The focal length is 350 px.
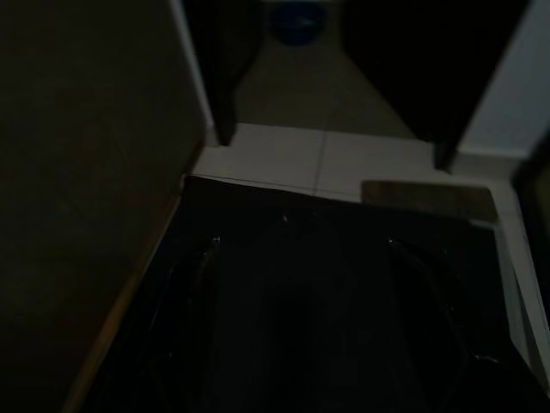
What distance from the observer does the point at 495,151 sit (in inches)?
37.75

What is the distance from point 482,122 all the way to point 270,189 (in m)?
0.60

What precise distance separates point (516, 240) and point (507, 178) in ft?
0.67

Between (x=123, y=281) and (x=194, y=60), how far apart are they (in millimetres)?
603

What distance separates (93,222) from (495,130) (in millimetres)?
995

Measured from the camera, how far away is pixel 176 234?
95.9 cm

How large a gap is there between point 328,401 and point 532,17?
882 mm

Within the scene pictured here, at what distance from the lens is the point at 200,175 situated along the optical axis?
1091 millimetres

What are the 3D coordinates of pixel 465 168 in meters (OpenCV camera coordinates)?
(0.559, -0.093, 1.015)

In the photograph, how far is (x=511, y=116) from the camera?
875mm

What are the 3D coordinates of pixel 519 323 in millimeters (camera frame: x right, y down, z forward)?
(557, 279, 786)

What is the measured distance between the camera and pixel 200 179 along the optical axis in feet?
3.54

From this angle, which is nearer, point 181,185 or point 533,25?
point 533,25

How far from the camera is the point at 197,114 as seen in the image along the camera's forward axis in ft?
3.48

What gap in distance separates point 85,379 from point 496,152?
1.17 m

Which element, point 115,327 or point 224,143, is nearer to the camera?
point 115,327

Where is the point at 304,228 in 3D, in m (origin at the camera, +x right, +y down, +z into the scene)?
(0.085, 0.077, 0.957)

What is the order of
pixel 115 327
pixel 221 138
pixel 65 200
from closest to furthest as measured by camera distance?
pixel 65 200 < pixel 115 327 < pixel 221 138

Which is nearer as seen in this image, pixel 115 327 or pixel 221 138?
pixel 115 327

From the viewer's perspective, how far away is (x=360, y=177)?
1.06 metres

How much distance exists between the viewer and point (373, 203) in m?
1.00

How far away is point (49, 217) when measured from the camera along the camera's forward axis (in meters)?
0.60

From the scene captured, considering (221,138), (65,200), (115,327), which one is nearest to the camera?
(65,200)
